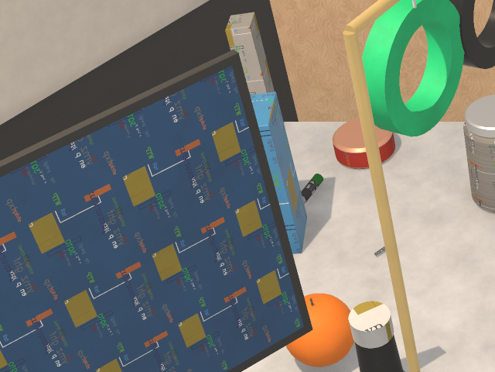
> Estimate the camera's range to the battery at pixel column 312, row 187.
(A) 1.33 m
(B) 2.12 m
A
> How far do you reckon the battery at pixel column 312, row 187 is from the can at pixel column 354, row 145?
(A) 0.08 m
(B) 0.15 m
(C) 0.05 m
A
> Please identify which of the can at pixel column 354, row 145 and the surface at column 80, row 87 is nearest the camera.
(A) the surface at column 80, row 87
(B) the can at pixel column 354, row 145
B
> Estimate depth: the surface at column 307, row 277.
(A) 0.52 m
(B) 1.20 m
(C) 0.79 m
B
> The surface at column 349, row 151 and the surface at column 49, row 286: which is further from the camera?
(A) the surface at column 49, row 286
(B) the surface at column 349, row 151
B
